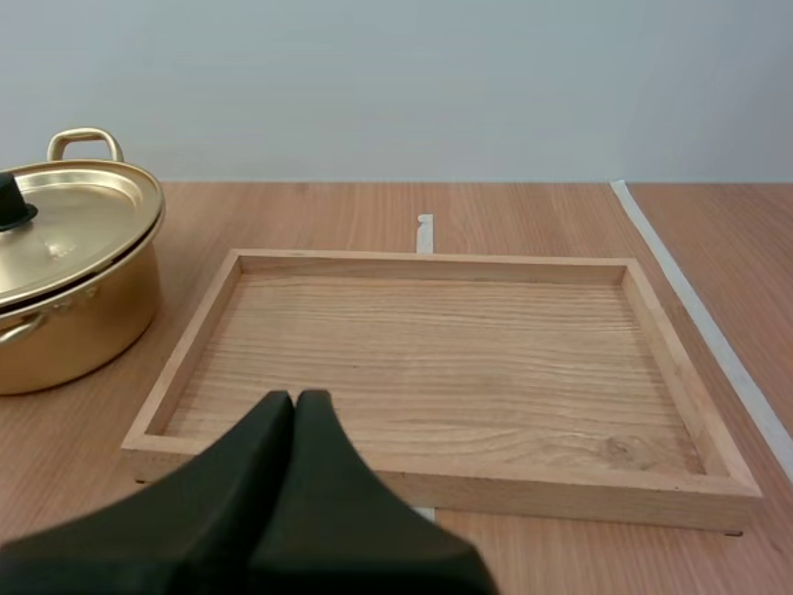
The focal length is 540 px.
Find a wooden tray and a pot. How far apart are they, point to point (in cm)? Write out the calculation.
Wooden tray: at (500, 385), depth ~ 26.9 cm
Pot: at (33, 292), depth ~ 24.3 cm
Gap across the image ~ 22.7 cm
Depth gap = 26.9 - 24.3 = 2.6 cm
Total distance = sqrt(gap across the image**2 + depth gap**2) = sqrt(22.7**2 + 2.6**2) = 22.8 cm
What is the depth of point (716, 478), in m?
0.204
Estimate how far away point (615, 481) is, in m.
0.207
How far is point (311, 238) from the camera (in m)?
0.410
